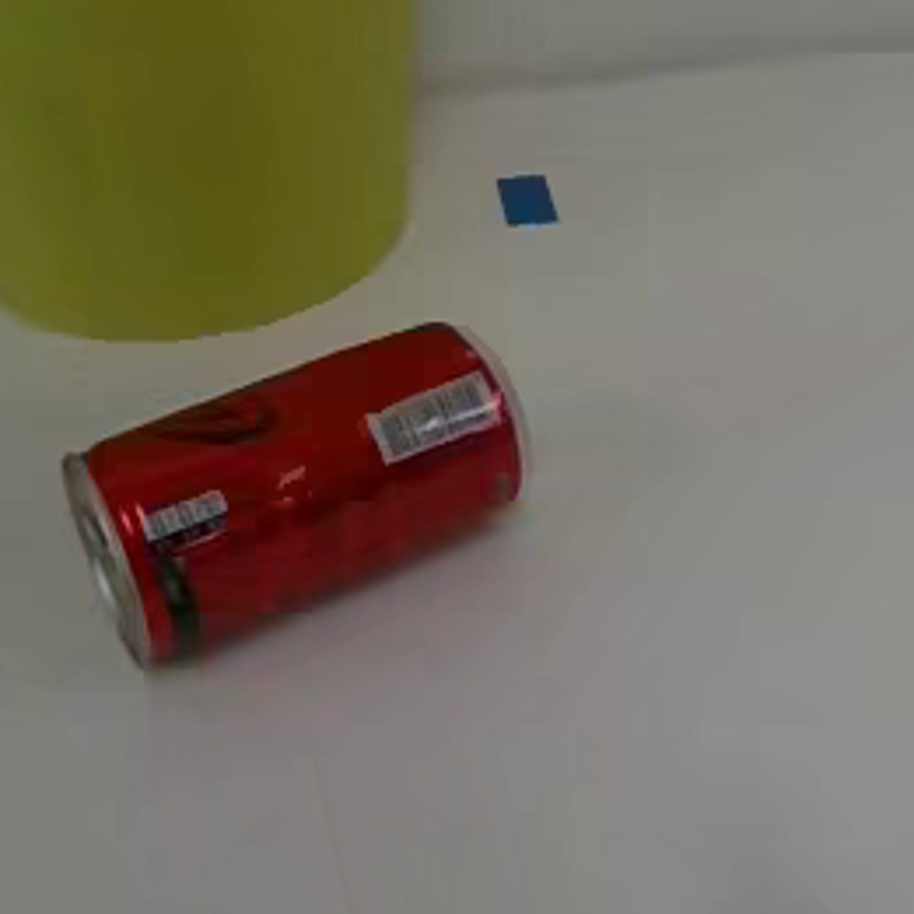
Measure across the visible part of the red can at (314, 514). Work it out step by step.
Real size ≈ 5.5 cm
Edge pixels: (262, 384), (345, 592)
Size in pixels = √((345 - 262)² + (592 - 384)²) = 224 px
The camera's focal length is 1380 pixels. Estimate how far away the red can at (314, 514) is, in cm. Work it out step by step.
Distance = focal length × real size / size in pixels = 1380 × 5.5 / 224 = 33.9 cm
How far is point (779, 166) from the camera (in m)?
0.53
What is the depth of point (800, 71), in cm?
61.2
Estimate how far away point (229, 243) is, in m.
0.43
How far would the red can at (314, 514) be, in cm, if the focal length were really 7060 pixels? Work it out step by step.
Distance = focal length × real size / size in pixels = 7060 × 5.5 / 224 = 173.3 cm
